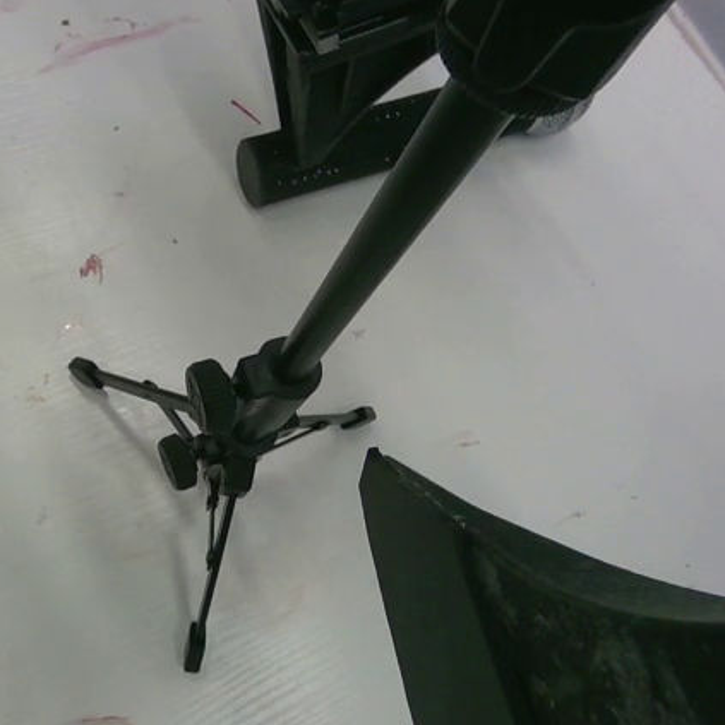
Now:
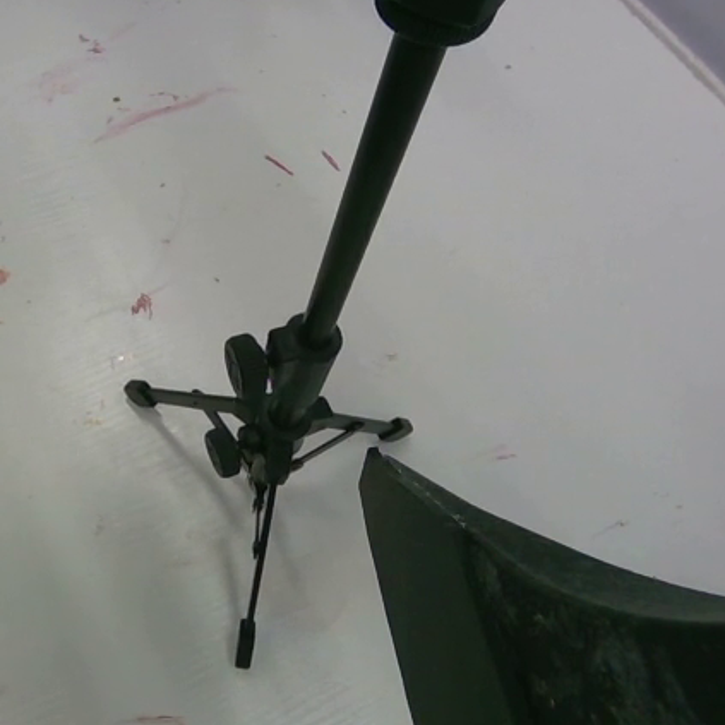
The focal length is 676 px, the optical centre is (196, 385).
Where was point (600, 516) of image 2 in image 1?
[558, 508]
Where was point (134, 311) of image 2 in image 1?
[83, 273]
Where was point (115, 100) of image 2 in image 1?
[64, 23]
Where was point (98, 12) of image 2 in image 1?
out of view
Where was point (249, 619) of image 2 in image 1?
[200, 624]
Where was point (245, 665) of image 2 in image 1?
[195, 670]
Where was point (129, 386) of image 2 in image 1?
[74, 364]
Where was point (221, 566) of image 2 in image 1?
[172, 559]
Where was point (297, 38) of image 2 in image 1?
out of view
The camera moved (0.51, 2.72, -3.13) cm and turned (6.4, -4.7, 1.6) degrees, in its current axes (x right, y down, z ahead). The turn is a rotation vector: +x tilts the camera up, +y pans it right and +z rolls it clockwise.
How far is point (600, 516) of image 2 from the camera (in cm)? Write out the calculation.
Match in image 1: (558, 508)
Lens distortion: small
Corrected for the turn = (558, 508) rotated by (-6.4, 4.7, -1.6) degrees = (649, 585)
Disparity in y = 585 − 516 = 69 px
Pixels from centre = 585 − 385 = 200 px
Depth = (focal length × move down − pixels from centre × move ahead) / disparity = (676 × 2.72 − 200 × (-3.13)) / 69 = (1838.72 − (-626)) / 69 = 2464.72 / 69 = 35.7 cm
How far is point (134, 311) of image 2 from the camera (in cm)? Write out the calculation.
Match in image 1: (83, 273)
Lens distortion: small
Corrected for the turn = (83, 273) rotated by (-6.4, 4.7, -1.6) degrees = (138, 353)
Disparity in y = 353 − 311 = 42 px
Pixels from centre = 353 − 385 = -32 px
Depth = (focal length × move down − pixels from centre × move ahead) / disparity = (676 × 2.72 − (-32) × (-3.13)) / 42 = (1838.72 − 100.16) / 42 = 1738.56 / 42 = 41.4 cm
